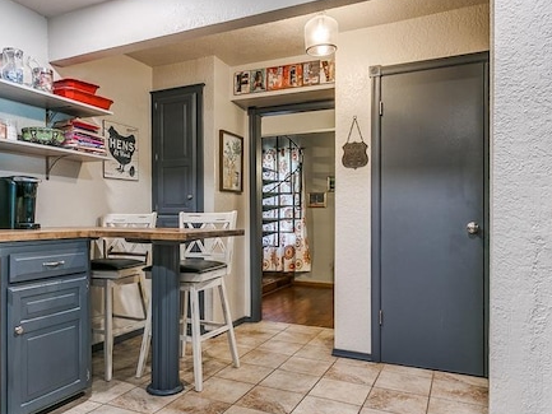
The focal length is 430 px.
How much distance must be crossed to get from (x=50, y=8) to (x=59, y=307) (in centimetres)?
195

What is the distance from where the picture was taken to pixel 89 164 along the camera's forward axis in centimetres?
323

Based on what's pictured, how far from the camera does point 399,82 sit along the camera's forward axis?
3075mm

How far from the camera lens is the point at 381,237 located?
311 cm

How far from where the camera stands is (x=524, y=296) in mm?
1768

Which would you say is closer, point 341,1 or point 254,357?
point 341,1

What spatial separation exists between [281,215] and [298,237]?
441 millimetres

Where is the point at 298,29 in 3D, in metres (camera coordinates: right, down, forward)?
(0.16, -1.33, 3.23)

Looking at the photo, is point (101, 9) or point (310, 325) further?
point (310, 325)

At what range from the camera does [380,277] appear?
312 cm

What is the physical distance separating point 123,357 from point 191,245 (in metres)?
0.96

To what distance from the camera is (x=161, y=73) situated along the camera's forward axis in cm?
396

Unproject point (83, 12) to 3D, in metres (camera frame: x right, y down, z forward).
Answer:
(-1.27, -1.28, 2.72)

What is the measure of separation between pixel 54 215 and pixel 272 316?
245cm

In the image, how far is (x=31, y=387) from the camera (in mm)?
1970

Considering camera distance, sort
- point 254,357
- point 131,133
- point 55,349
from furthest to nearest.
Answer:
point 131,133
point 254,357
point 55,349

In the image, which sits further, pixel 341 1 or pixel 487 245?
pixel 487 245

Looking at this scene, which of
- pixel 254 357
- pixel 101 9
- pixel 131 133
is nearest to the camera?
pixel 101 9

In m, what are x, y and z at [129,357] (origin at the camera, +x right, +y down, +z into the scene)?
(-1.08, 1.11, 3.06)

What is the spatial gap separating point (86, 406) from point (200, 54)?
111 inches

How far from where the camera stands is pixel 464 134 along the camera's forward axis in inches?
115

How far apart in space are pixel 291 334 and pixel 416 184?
1721 mm

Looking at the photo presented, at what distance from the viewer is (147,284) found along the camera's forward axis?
149 inches
